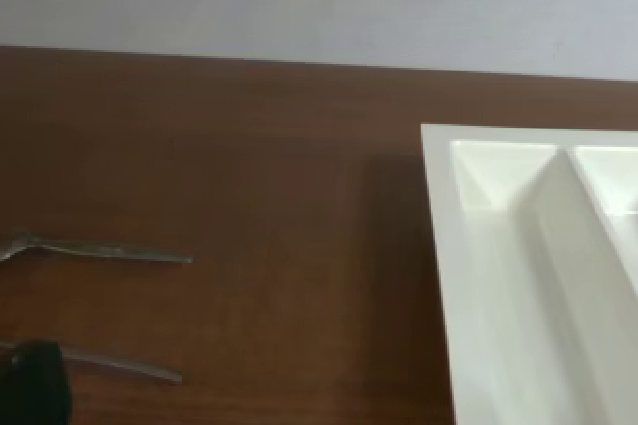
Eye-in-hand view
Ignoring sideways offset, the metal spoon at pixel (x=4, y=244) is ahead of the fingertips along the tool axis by 23.8 cm.
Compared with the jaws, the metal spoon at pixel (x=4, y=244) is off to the left.
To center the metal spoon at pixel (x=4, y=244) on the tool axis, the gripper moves 21.8 cm to the left and 14.3 cm down.
